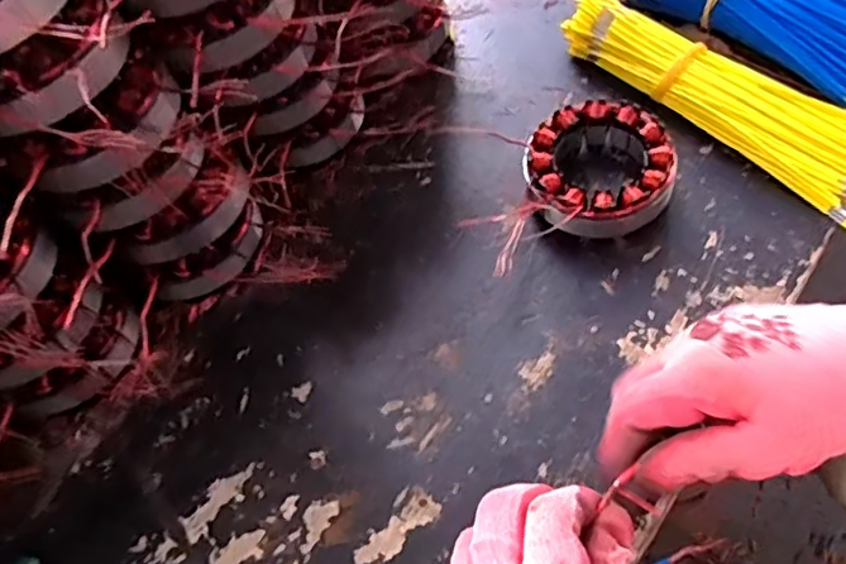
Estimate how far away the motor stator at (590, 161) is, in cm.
43.1
